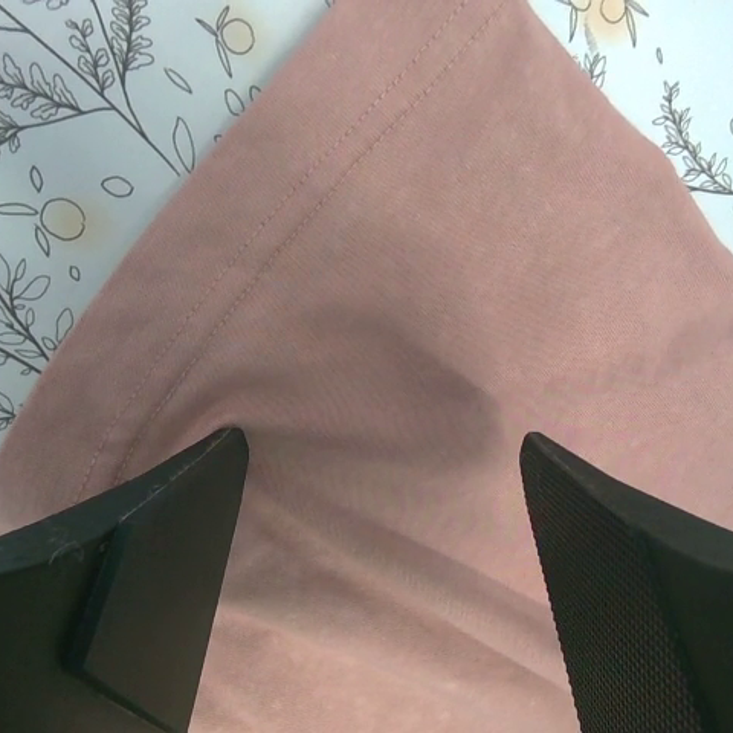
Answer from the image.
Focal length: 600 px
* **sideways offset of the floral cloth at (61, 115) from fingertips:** Left: 66 mm.
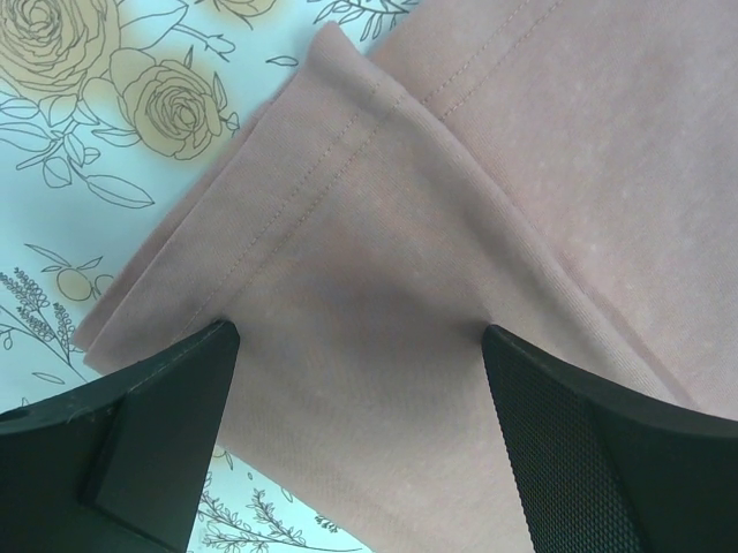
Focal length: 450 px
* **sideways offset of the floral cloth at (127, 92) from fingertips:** Left: 66 mm.
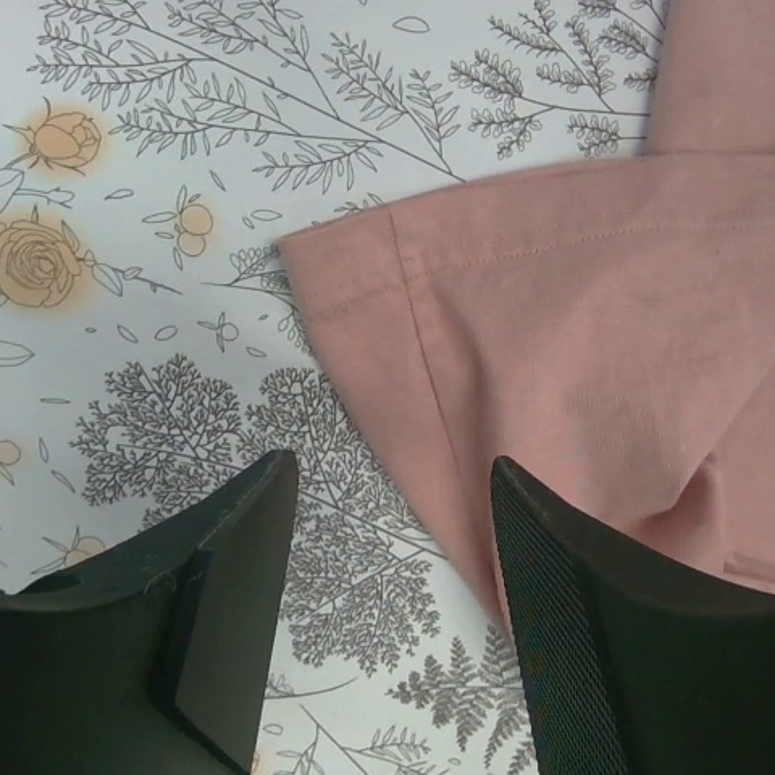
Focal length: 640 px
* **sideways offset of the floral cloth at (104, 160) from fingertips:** Left: 89 mm.
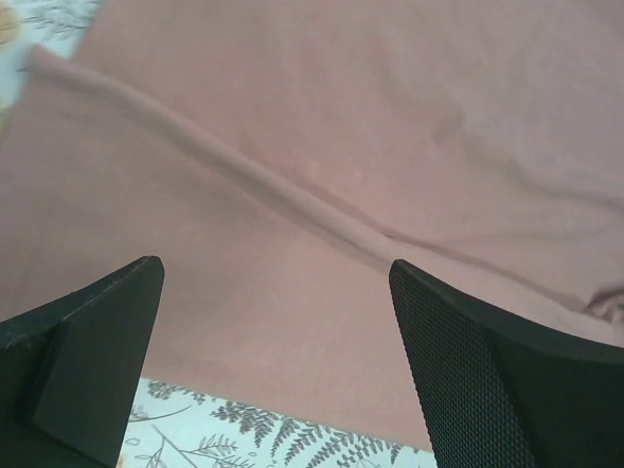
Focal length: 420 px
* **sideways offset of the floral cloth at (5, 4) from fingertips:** Left: 109 mm.
